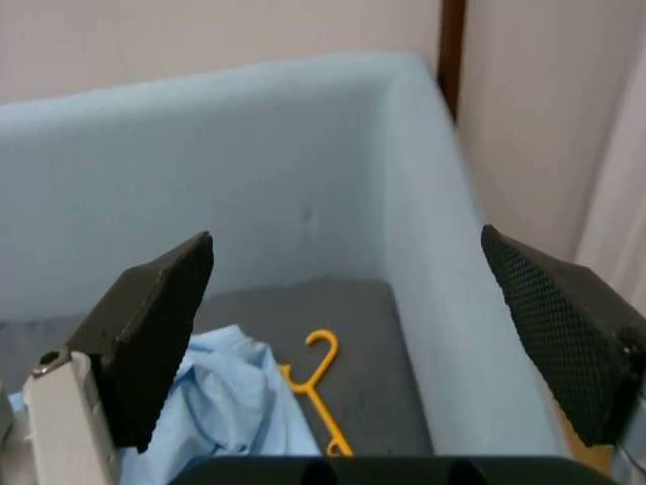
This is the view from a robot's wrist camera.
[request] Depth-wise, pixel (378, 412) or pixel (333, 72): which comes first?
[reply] pixel (378, 412)
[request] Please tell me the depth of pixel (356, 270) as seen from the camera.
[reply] about 78.5 cm
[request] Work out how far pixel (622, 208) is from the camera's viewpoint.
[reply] about 75.2 cm
